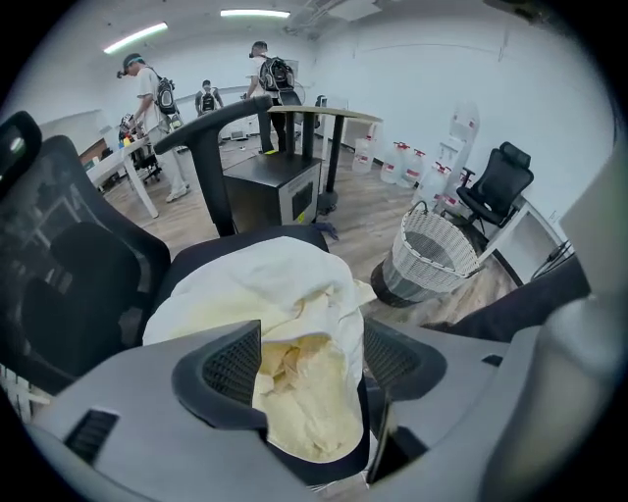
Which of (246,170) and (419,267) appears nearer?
(419,267)

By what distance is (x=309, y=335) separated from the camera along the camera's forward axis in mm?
203

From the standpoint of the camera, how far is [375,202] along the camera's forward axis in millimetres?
1634

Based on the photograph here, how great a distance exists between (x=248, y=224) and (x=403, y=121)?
298.7 cm

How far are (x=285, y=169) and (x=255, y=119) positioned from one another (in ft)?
16.791

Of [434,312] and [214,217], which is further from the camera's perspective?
[434,312]

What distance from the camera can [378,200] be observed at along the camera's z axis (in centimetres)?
167.3

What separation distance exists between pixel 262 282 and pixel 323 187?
1699 millimetres

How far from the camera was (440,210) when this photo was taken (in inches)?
64.61

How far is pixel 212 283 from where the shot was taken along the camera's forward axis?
25.9 cm

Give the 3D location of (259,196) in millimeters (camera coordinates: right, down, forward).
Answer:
(-245, -227, 626)

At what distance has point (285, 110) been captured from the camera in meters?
0.613

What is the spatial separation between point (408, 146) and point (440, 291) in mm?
2431

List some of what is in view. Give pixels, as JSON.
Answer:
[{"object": "white wicker basket", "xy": [432, 256]}, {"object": "black office chair", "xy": [60, 254]}]

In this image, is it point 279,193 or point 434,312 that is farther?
point 434,312

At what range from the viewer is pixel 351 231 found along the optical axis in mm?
1269

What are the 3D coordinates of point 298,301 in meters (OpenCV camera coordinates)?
(-0.026, 0.094, 0.244)

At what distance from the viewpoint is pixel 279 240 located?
0.341 metres
